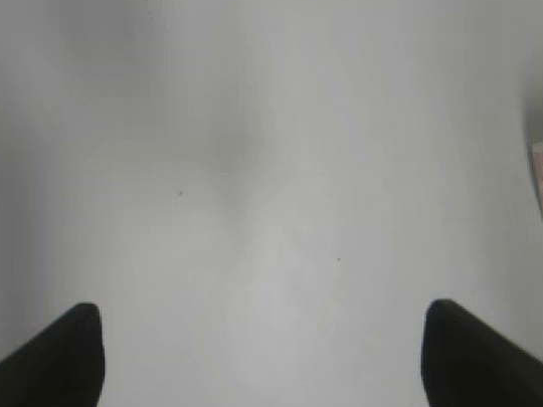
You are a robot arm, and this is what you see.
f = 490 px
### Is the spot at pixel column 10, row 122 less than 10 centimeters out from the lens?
nope

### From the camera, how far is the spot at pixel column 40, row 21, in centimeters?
Roughly 28.2 centimeters.

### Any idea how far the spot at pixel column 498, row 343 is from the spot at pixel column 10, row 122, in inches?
Roughly 11.0 inches.

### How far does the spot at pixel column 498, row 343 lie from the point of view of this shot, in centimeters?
Roughly 9.8 centimeters.

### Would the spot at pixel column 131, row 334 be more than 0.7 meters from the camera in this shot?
nope

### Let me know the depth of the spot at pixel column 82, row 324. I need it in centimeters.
It's 10.5 centimeters away.

